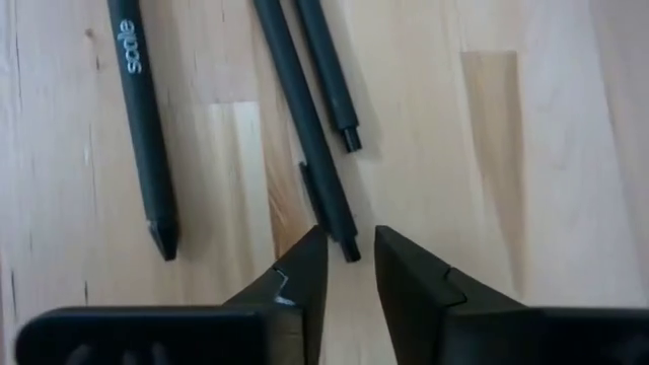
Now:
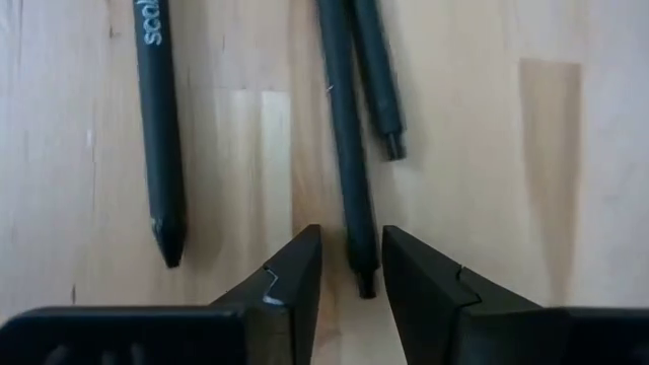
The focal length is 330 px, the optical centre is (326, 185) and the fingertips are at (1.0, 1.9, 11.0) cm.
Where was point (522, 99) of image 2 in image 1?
[466, 89]
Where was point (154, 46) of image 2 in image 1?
[136, 74]
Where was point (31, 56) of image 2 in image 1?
[32, 90]
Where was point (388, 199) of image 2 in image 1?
[353, 187]
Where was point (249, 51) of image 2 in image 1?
[219, 68]
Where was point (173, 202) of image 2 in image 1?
[166, 204]
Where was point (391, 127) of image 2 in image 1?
[346, 123]
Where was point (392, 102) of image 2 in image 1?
[346, 102]
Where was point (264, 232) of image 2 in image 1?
[247, 225]
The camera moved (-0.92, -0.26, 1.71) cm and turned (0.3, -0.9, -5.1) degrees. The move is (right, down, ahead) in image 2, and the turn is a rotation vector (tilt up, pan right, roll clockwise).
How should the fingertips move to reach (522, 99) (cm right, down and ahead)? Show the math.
In image 1: (466, 89)
Lens distortion: small
Corrected for the turn = (466, 89) rotated by (-0.3, 0.9, 5.1) degrees = (480, 103)
Shift in x = 480 - 522 = -42 px
Pixels from centre = 480 - 326 = 154 px
Depth = (focal length * move right - pixels from centre * move ahead) / shift = (330 * (-0.92) - 154 * 1.71) / (-42) = (-303.6 - 263.34) / (-42) = -566.94 / (-42) = 13.5 cm
Right of the camera = (x - centre x) * depth / focal length = (522 - 326) * 13.5 / 330 = 8.0 cm
Down from the camera = (y - centre y) * depth / focal length = (99 - 185) * 13.5 / 330 = -3.5 cm
From the fingertips = (right, down, depth) - fingertips = (8.0, -3.5, 13.5) - (1.0, 1.9, 11.0) = (7.0, -5.4, 2.5) cm
Is that point where the fingertips would close? no
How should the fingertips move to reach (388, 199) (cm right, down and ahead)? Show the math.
In image 1: (353, 187)
Lens distortion: small
Corrected for the turn = (353, 187) rotated by (-0.3, 0.9, 5.1) degrees = (358, 191)
Shift in x = 358 - 388 = -30 px
Pixels from centre = 358 - 326 = 32 px
Depth = (focal length * move right - pixels from centre * move ahead) / shift = (330 * (-0.92) - 32 * 1.71) / (-30) = (-303.6 - 54.72) / (-30) = -358.32 / (-30) = 11.9 cm
Right of the camera = (x - centre x) * depth / focal length = (388 - 326) * 11.9 / 330 = 2.2 cm
Down from the camera = (y - centre y) * depth / focal length = (199 - 185) * 11.9 / 330 = 0.5 cm
From the fingertips = (right, down, depth) - fingertips = (2.2, 0.5, 11.9) - (1.0, 1.9, 11.0) = (1.2, -1.4, 0.9) cm
Is that point where the fingertips would close? maybe
